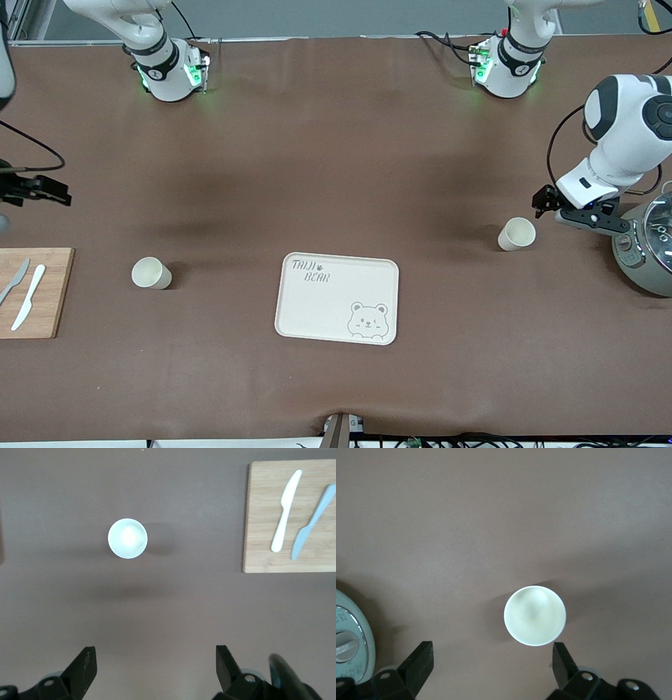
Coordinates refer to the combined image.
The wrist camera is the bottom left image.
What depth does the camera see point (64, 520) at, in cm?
45.9cm

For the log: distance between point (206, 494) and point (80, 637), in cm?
46.4cm

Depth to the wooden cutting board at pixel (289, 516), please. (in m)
0.443m

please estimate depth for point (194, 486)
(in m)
0.441m

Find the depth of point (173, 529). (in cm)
46.1cm

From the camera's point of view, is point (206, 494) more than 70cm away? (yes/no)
no

